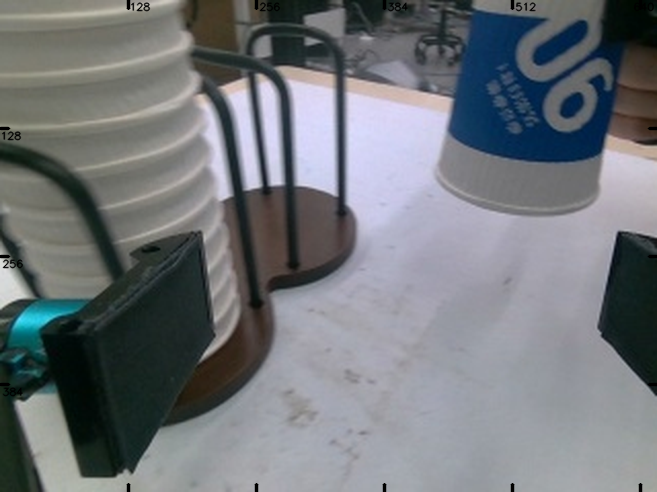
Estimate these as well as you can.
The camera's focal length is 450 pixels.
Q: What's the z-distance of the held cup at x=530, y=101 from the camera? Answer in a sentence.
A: The held cup at x=530, y=101 sits about 0.172 m away.
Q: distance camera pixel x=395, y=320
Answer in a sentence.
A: It's about 0.252 m away.
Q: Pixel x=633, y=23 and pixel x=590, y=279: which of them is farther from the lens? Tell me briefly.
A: Probably pixel x=590, y=279.
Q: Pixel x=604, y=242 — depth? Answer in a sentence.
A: I'd say 0.311 m.
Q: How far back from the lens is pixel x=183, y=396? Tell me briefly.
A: Depth: 0.202 m.
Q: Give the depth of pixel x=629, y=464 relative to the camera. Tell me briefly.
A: Somewhere near 0.180 m.
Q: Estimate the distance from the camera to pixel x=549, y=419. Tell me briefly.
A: Estimated at 0.199 m.
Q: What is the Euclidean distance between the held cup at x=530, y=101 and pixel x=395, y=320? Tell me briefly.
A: ~0.136 m
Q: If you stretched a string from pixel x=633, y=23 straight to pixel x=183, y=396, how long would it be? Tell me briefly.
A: Straight line: 0.239 m.
